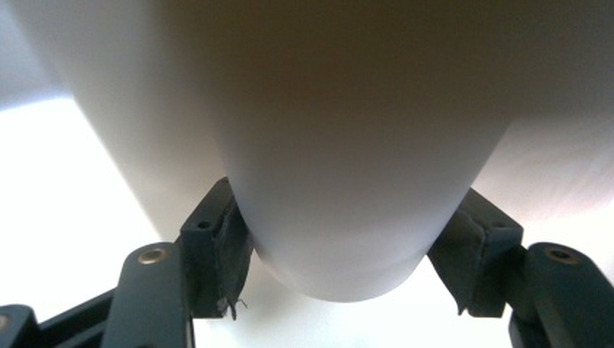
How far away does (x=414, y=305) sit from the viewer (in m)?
0.171

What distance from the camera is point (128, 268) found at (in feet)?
0.200

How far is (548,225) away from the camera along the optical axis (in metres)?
0.207

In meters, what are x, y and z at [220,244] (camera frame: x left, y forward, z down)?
(0.020, 0.072, 0.016)

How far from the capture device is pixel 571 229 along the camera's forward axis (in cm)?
20.3

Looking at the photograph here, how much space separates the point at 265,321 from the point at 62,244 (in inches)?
6.03

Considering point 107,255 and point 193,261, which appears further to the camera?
point 107,255

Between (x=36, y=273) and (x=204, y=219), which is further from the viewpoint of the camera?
(x=36, y=273)

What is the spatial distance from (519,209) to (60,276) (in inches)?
12.05

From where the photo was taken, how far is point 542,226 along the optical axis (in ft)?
0.676

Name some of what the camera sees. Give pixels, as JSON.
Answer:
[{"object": "lowest cup", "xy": [348, 145]}]

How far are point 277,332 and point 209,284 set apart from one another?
109 millimetres

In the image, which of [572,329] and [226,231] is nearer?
[572,329]

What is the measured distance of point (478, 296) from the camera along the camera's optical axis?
7.3cm

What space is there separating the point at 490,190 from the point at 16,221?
346mm

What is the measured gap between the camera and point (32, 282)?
0.192 meters

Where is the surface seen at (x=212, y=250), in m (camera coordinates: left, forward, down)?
(0.021, 0.070, 0.017)

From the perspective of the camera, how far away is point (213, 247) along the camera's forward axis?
70 mm
